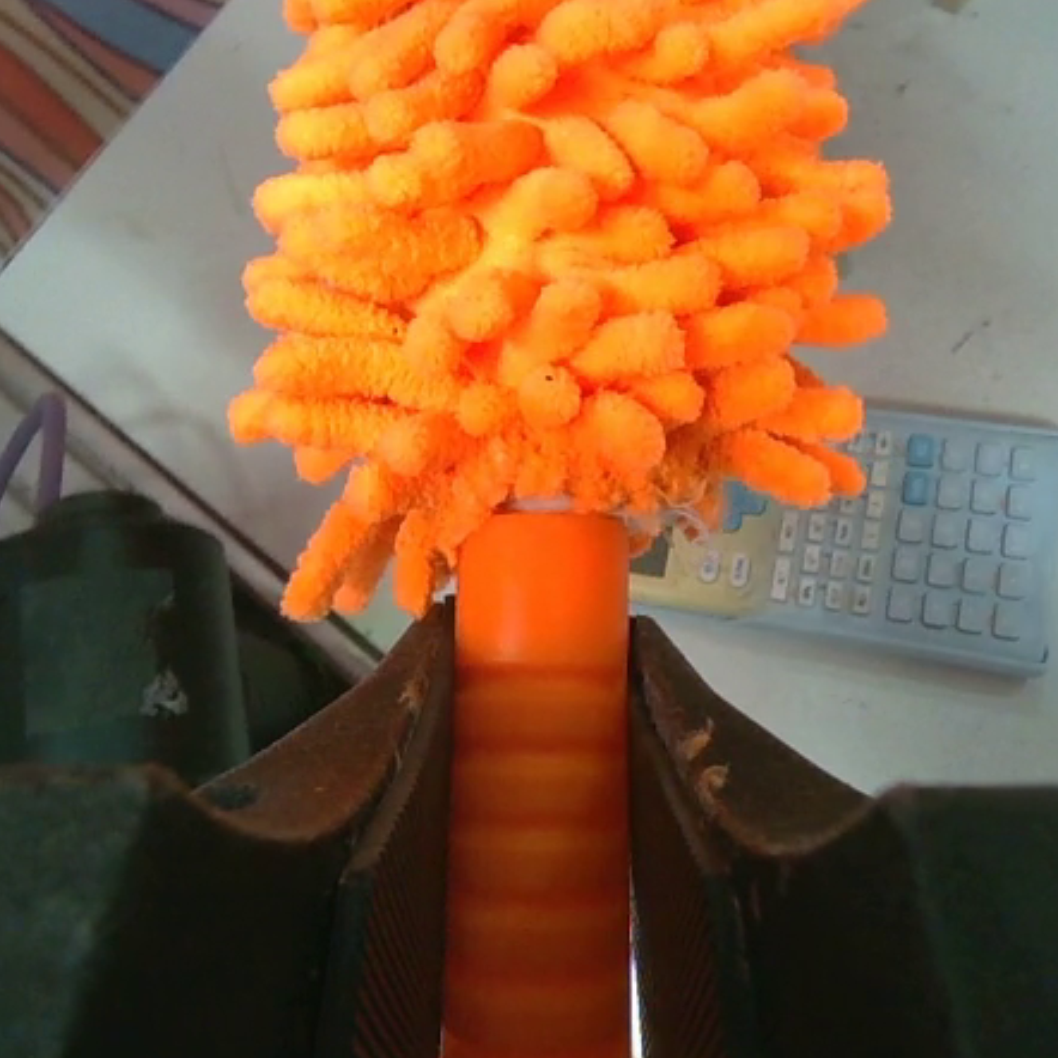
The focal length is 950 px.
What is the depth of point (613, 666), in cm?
12.0
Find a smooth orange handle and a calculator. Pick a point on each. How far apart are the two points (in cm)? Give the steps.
Smooth orange handle: at (537, 989), depth ~ 10.6 cm
Calculator: at (929, 563), depth ~ 30.1 cm
Offset across the image ~ 12.7 cm
Depth offset = 30.1 - 10.6 = 19.5 cm
Total distance = sqrt(offset across the image**2 + depth offset**2) = sqrt(12.7**2 + 19.5**2) = 23.3 cm
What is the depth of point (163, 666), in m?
0.224
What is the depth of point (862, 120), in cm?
36.6
